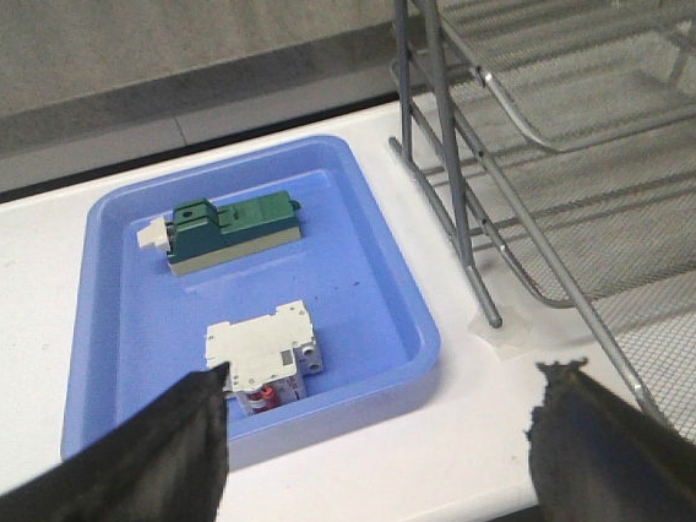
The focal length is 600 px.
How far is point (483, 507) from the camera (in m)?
0.361
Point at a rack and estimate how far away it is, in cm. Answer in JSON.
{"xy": [623, 152], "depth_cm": 56.4}
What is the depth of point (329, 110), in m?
0.706
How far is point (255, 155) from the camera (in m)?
0.615
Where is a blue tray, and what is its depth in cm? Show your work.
Location: (143, 317)
Edges: (74, 341), (399, 255)
Apparent size = sqrt((399 - 74)^2 + (341 - 255)^2) = 336 px
Real size: about 26.1 cm
Depth = focal length * real size / apparent size = 600 * 26.1 / 336 = 46.6 cm
